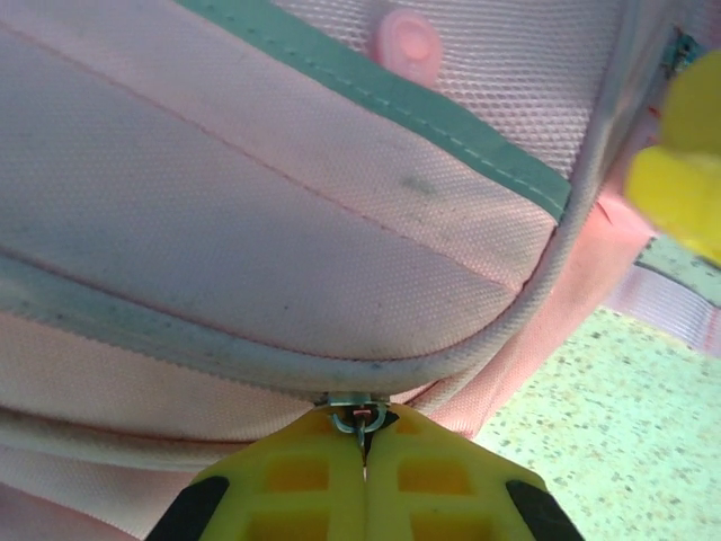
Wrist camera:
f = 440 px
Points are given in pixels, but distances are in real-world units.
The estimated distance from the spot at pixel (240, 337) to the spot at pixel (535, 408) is 17.5cm.
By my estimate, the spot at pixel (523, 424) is 21.1cm from the camera.
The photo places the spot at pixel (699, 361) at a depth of 23.6cm.
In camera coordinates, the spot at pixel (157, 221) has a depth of 8.2cm.
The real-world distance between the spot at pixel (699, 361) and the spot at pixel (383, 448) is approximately 24.6cm.
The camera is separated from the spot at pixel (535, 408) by 21.2cm.
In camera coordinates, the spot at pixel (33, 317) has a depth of 7.6cm.
